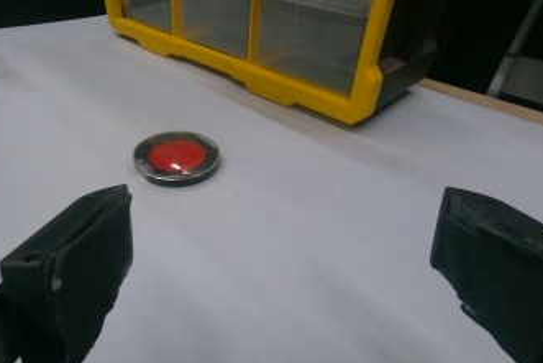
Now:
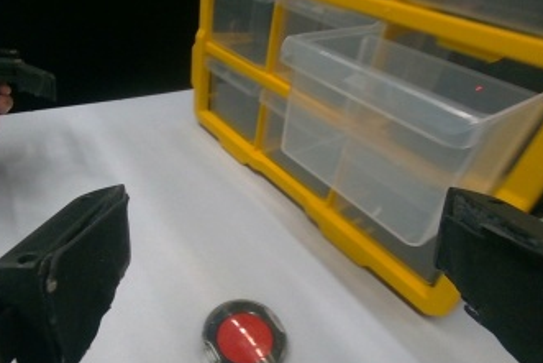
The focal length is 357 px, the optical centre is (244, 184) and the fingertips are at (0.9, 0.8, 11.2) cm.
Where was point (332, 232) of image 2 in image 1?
[257, 82]
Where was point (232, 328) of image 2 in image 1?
[163, 149]
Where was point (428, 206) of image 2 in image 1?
out of view
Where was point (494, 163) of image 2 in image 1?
out of view
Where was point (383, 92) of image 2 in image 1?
out of view
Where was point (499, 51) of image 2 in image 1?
out of view
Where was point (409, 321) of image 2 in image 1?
[337, 135]
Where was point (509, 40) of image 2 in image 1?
out of view
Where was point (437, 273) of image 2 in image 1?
[351, 83]
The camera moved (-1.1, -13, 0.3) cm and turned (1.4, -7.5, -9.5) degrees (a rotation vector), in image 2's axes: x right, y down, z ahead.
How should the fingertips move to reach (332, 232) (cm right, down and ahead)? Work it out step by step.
Match in image 1: (257, 82)
Lens distortion: small
With the camera's turn undone = (257, 82) rotated by (-1.4, 7.5, 9.5) degrees = (320, 97)
Shift in y = 97 - 232 = -135 px
Pixels from centre = 97 - 184 = -87 px
Depth = (focal length * move down - pixels from centre * move ahead) / shift = (357 * (-13) - (-87) * 0.3) / (-135) = (-4641 - (-26.1)) / (-135) = -4614.9 / (-135) = 34.2 cm
Right of the camera = (x - centre x) * depth / focal length = (332 - 244) * 34.2 / 357 = 8.4 cm
Down from the camera = (y - centre y) * depth / focal length = (232 - 184) * 34.2 / 357 = 4.6 cm
From the fingertips = (right, down, depth) - fingertips = (8.4, 4.6, 34.2) - (0.9, 0.8, 11.2) = (7.5, 3.8, 23.0) cm
Would the fingertips close on that exact spot? no
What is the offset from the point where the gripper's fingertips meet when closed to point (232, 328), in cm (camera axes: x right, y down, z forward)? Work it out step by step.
Match in image 1: (163, 149)
Lens distortion: small
With the camera's turn undone = (163, 149) rotated by (-1.4, 7.5, 9.5) degrees = (217, 150)
Shift in y = 150 - 328 = -178 px
Pixels from centre = 150 - 184 = -34 px
Depth = (focal length * move down - pixels from centre * move ahead) / shift = (357 * (-13) - (-34) * 0.3) / (-178) = (-4641 - (-10.2)) / (-178) = -4630.8 / (-178) = 26.0 cm
Right of the camera = (x - centre x) * depth / focal length = (232 - 244) * 26.0 / 357 = -0.9 cm
Down from the camera = (y - centre y) * depth / focal length = (328 - 184) * 26.0 / 357 = 10.5 cm
From the fingertips = (right, down, depth) - fingertips = (-0.9, 10.5, 26.0) - (0.9, 0.8, 11.2) = (-1.8, 9.7, 14.8) cm
Would the fingertips close on that exact spot? no
